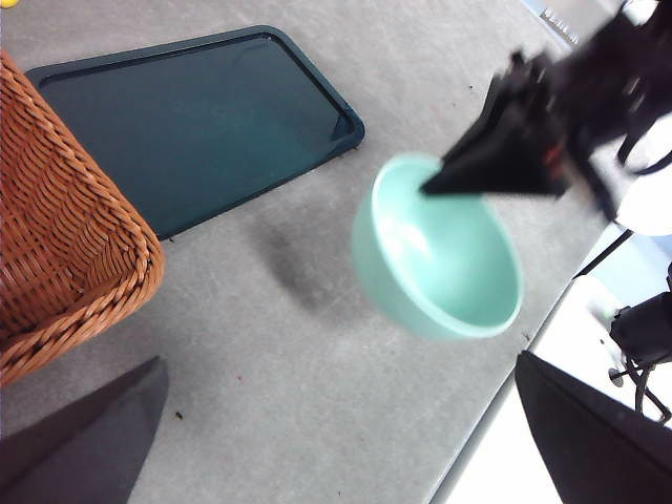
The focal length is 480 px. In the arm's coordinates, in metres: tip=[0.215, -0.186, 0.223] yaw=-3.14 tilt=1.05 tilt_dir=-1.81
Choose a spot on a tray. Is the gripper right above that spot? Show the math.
Tray: pixel (190, 116)
Spot straight below the gripper: (212, 501)
Gap right in the image ≈ -0.069 m
Gap up in the image ≈ 0.283 m
Image right, in the arm's axes = (cos(yaw), sin(yaw)) = (cos(-3.14), sin(-3.14)) = (-1.000, -0.002)
Image up, in the arm's axes = (-sin(yaw), cos(yaw)) = (0.002, -1.000)
Move = gap right × image right + gap up × image up = -0.069 × (-1.000, -0.002) + 0.283 × (0.002, -1.000) = (0.070, -0.283) m
Goal = tip + move = (0.215, -0.186) + (0.070, -0.283) = (0.285, -0.469) m
Length of the move = √(0.070² + (-0.283)²) = 0.292 m
Lined up (within 0.02 m)? 0.292 ≥ 0.02, so no
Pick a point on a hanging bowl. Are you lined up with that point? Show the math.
Hanging bowl: pixel (441, 247)
Spot straight below the gripper: (212, 501)
Gap right in the image ≈ 0.136 m
Gap up in the image ≈ 0.175 m
Image right, in the arm's axes = (cos(yaw), sin(yaw)) = (cos(-3.14), sin(-3.14)) = (-1.000, -0.002)
Image up, in the arm's axes = (-sin(yaw), cos(yaw)) = (0.002, -1.000)
Move = gap right × image right + gap up × image up = 0.136 × (-1.000, -0.002) + 0.175 × (0.002, -1.000) = (-0.136, -0.175) m
Goal = tip + move = (0.215, -0.186) + (-0.136, -0.175) = (0.079, -0.361) m
Length of the move = √((-0.136)² + (-0.175)²) = 0.222 m
Lined up (within 0.02 m)? 0.222 ≥ 0.02, so no
